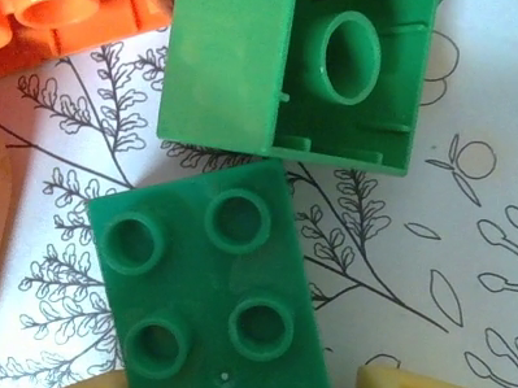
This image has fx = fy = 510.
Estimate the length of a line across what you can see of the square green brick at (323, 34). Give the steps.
Real span ≈ 4.1 cm
Opposite edges: (175, 11), (427, 51)
Apparent span = √((427 - 175)² + (51 - 11)²) = 255 px
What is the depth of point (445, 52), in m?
0.090
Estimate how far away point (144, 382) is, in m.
0.078
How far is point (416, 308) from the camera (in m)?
0.094
